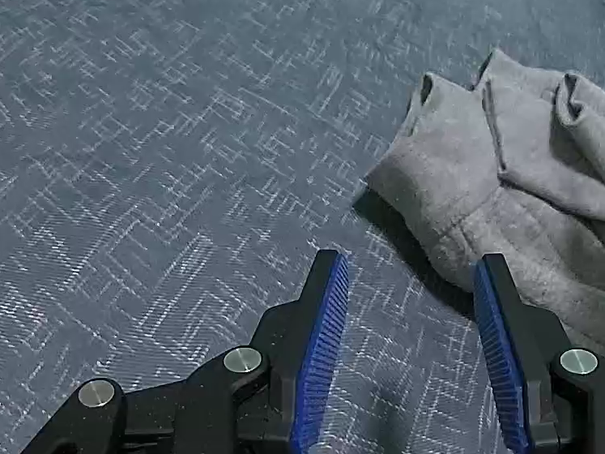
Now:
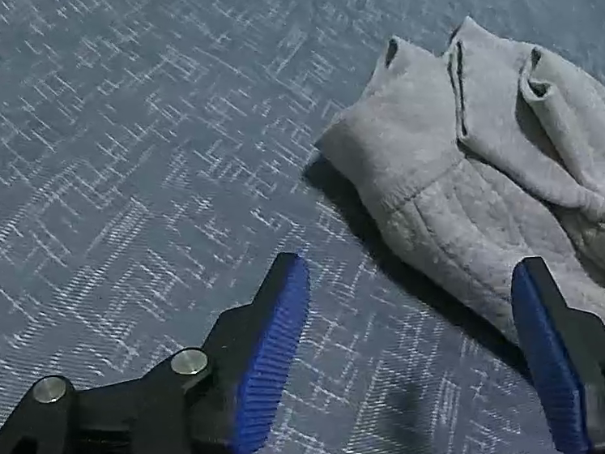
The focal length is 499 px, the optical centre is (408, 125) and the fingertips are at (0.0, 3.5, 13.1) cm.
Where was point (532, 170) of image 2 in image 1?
[567, 192]
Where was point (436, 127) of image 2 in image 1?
[475, 158]
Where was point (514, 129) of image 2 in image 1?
[548, 157]
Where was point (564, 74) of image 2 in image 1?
[595, 97]
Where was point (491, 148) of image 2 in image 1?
[526, 178]
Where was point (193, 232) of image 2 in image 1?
[256, 262]
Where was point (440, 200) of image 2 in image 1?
[483, 225]
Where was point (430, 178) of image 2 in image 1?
[473, 205]
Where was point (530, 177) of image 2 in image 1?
[564, 198]
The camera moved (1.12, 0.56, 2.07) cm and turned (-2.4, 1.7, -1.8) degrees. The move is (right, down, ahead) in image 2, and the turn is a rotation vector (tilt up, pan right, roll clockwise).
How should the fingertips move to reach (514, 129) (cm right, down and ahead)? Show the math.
Same point in image 1: (548, 157)
Lens distortion: too large to triangulate
Depth by eye ≈ 23.0 cm
Right of the camera = (x - centre x) · depth / focal length = (514 - 408) · 23.0 / 499 = 4.9 cm
Down from the camera = (y - centre y) · depth / focal length = (129 - 125) · 23.0 / 499 = 0.2 cm
Offset = (right, down, depth) - fingertips = (4.9, 0.2, 23.0) - (0.0, 3.5, 13.1) = (4.9, -3.3, 9.9) cm
Between the fingers? no
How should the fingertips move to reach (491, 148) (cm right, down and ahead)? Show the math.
Same point in image 1: (526, 178)
Lens distortion: too large to triangulate
Depth by eye ≈ 21.4 cm
Right of the camera = (x - centre x) · depth / focal length = (491 - 408) · 21.4 / 499 = 3.6 cm
Down from the camera = (y - centre y) · depth / focal length = (148 - 125) · 21.4 / 499 = 1.0 cm
Offset = (right, down, depth) - fingertips = (3.6, 1.0, 21.4) - (0.0, 3.5, 13.1) = (3.6, -2.5, 8.3) cm
Between the fingers? no
